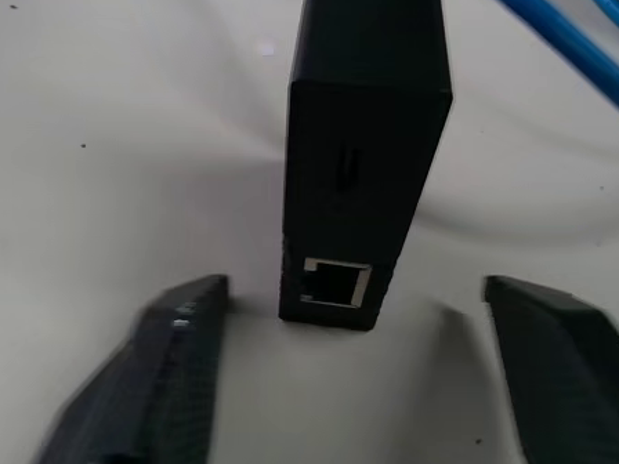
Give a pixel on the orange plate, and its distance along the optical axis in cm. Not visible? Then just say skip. skip
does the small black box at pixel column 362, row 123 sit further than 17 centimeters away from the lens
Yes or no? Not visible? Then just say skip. No
